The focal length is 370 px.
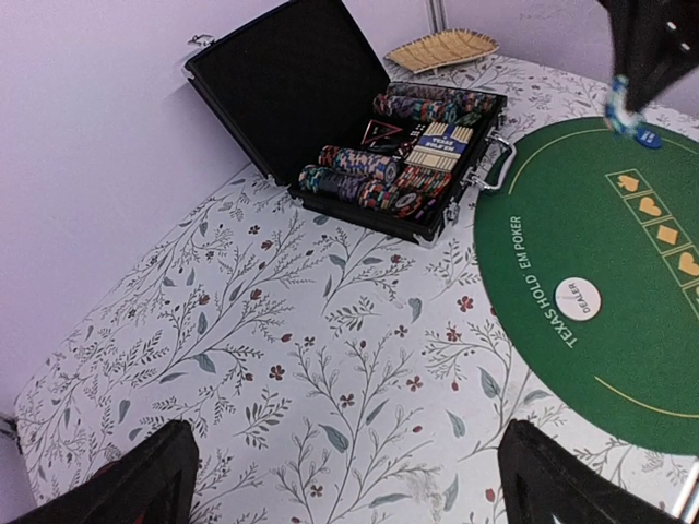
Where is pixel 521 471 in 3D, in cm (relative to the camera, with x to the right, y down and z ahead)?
(4.6, 5.6, 7.9)

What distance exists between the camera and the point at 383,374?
327 mm

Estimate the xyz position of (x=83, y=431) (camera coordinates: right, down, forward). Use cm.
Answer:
(-33.6, 22.3, 35.8)

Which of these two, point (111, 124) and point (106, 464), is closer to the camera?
point (106, 464)

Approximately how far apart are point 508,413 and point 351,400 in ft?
0.46

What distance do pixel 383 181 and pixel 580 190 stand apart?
0.24 metres

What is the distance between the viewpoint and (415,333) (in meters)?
0.34

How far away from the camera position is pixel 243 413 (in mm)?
335

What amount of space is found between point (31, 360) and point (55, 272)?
0.17m

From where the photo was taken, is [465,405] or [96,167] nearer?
[465,405]

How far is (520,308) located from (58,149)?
56.9 centimetres

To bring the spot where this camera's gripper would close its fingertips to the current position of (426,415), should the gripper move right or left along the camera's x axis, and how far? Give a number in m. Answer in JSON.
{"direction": "right", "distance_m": 0.068}

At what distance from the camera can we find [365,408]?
1.021 ft

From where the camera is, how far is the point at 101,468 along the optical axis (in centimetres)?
31.5

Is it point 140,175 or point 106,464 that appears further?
point 140,175

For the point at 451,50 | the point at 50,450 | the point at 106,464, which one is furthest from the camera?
the point at 451,50

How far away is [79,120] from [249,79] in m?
0.23

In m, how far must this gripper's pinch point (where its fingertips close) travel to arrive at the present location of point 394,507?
0.22

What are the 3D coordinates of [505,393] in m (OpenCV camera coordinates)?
(0.136, 0.117, 0.285)

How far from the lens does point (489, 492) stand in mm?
238

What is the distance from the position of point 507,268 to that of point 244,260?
1.028 ft

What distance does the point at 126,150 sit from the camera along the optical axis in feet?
1.44

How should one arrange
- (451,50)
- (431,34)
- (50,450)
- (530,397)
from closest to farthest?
(530,397), (50,450), (451,50), (431,34)

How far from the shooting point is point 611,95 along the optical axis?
18.6cm

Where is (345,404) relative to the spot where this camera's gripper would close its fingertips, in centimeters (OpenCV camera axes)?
(-0.1, 8.1, 22.4)

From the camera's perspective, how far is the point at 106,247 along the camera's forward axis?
1.559ft

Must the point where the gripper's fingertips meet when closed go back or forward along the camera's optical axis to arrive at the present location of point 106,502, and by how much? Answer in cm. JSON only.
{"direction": "back", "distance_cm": 4.2}
